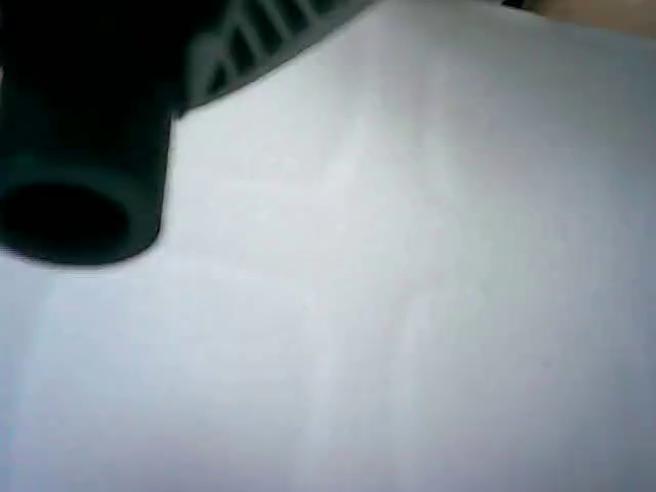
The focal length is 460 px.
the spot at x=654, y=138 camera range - 20.8 centimeters
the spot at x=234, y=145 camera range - 20.6 centimeters
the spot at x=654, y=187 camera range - 21.5 centimeters
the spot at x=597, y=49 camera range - 19.6 centimeters
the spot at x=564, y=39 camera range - 19.4 centimeters
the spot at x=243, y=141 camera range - 20.5 centimeters
